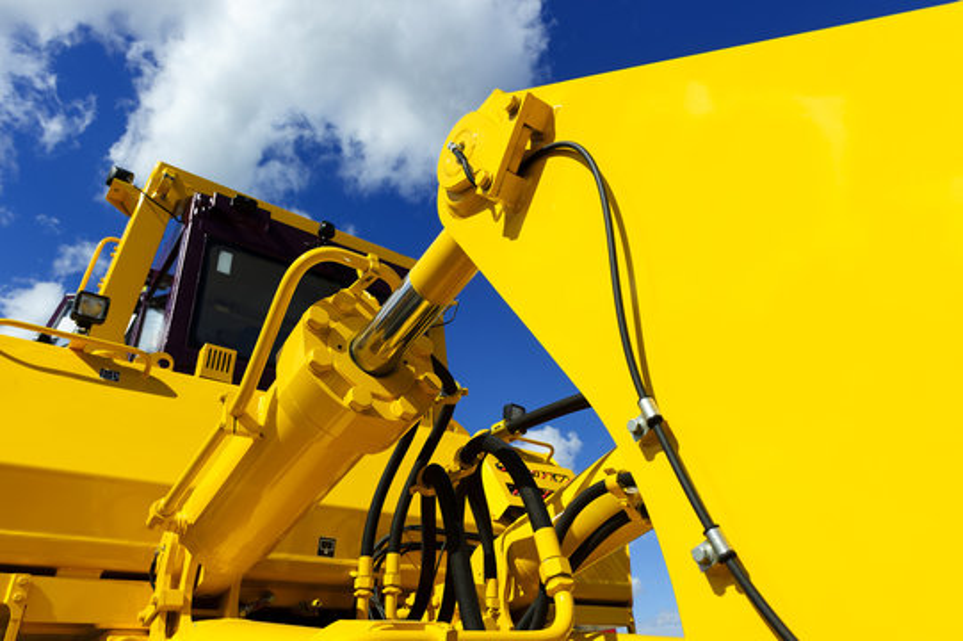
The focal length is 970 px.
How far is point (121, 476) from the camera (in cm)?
294.9
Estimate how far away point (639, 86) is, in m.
1.814
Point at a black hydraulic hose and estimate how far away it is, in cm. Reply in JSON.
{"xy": [607, 239], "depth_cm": 174.6}
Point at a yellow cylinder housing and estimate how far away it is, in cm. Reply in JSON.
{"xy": [299, 437], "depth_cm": 245.8}
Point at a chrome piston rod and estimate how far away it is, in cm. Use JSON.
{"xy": [413, 307], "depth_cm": 230.9}
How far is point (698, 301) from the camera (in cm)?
163.4
